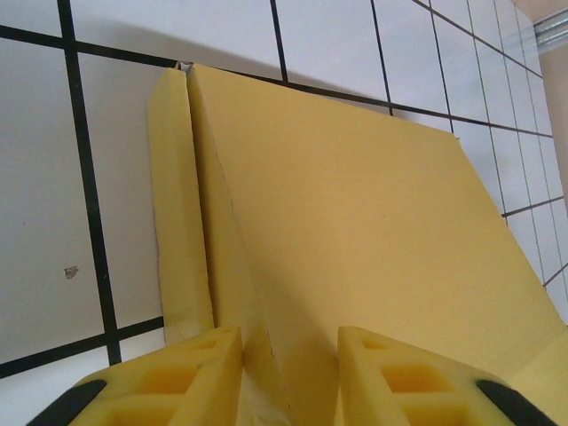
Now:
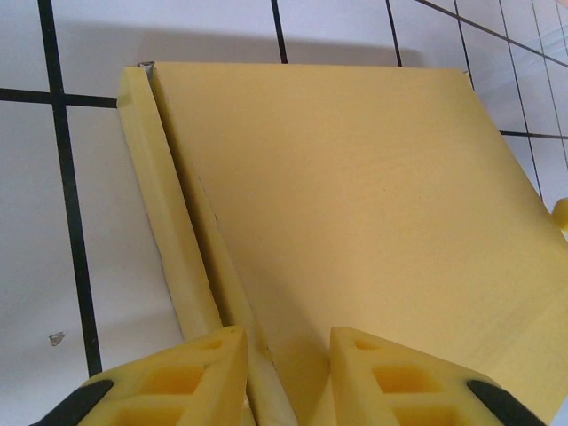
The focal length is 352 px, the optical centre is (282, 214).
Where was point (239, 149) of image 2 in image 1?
[247, 99]
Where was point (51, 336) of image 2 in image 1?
[65, 269]
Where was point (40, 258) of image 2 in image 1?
[54, 195]
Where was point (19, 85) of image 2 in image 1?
[33, 27]
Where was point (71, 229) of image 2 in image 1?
[83, 170]
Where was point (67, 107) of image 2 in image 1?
[79, 54]
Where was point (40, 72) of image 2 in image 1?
[52, 17]
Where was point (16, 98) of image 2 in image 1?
[30, 39]
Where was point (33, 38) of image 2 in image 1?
out of view
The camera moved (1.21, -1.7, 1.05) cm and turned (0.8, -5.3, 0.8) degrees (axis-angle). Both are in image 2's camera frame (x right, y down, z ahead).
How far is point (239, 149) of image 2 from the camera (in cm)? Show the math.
In image 1: (247, 99)
Lens distortion: small
Without the rotation = (247, 99) rotated by (-0.8, 5.3, -0.8) degrees = (278, 105)
Parallax in y = 105 - 149 = -44 px
Pixels from centre = 105 - 214 = -109 px
Depth = (focal length * move down - pixels from centre * move ahead) / parallax = (352 * (-1.7) - (-109) * 1.05) / (-44) = (-598.4 - (-114.45)) / (-44) = -483.95 / (-44) = 11.0 cm
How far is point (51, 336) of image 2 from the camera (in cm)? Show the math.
In image 1: (65, 269)
Lens distortion: small
Without the rotation = (65, 269) rotated by (-0.8, 5.3, -0.8) degrees = (108, 274)
Parallax in y = 274 - 336 = -62 px
Pixels from centre = 274 - 214 = 60 px
Depth = (focal length * move down - pixels from centre * move ahead) / parallax = (352 * (-1.7) - 60 * 1.05) / (-62) = (-598.4 - 63) / (-62) = -661.4 / (-62) = 10.7 cm
